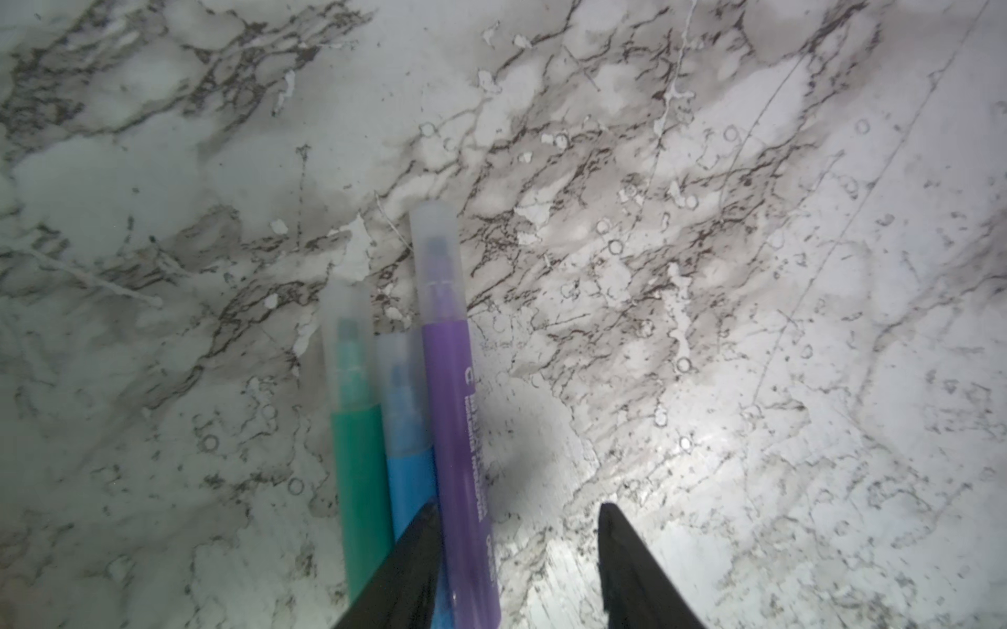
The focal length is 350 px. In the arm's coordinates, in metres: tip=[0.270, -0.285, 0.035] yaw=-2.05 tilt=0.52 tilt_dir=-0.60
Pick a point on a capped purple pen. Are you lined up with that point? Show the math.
Capped purple pen: pixel (459, 436)
Where the gripper would land: (510, 479)
Gap right in the picture ~ -0.016 m
Gap up in the picture ~ 0.016 m
Picture right, in the arm's axes = (cos(yaw), sin(yaw)) = (cos(-2.05), sin(-2.05)) = (-0.461, -0.887)
Picture up, in the arm's axes = (-sin(yaw), cos(yaw)) = (0.887, -0.461)
Move = gap right * picture right + gap up * picture up = -0.016 * (-0.461, -0.887) + 0.016 * (0.887, -0.461) = (0.022, 0.007) m
Target = tip + move = (0.270, -0.285) + (0.022, 0.007) = (0.292, -0.278) m
Distance to move = sqrt(0.022**2 + 0.007**2) = 0.023 m
Lined up (within 0.02 m)? 0.023 >= 0.02, so no
